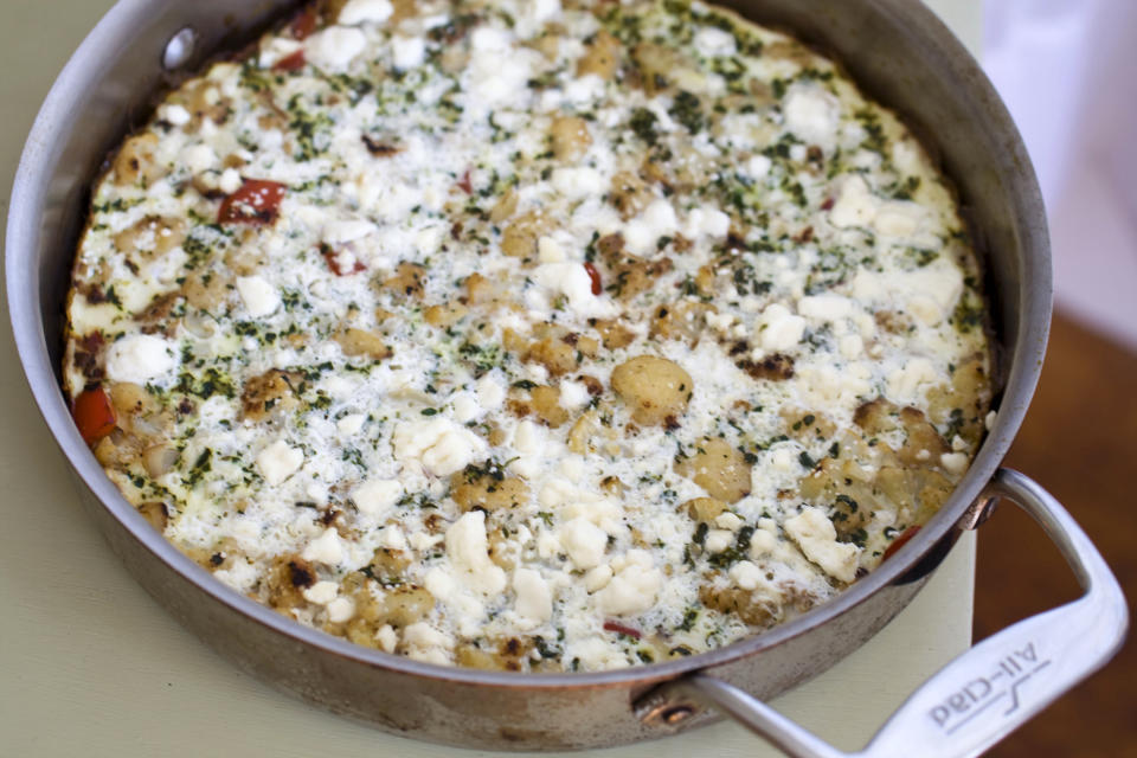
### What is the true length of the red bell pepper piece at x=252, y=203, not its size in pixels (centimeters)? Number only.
2.3

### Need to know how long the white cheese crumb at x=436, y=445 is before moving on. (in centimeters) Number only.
2.4

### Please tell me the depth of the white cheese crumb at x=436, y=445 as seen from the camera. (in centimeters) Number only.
49.6

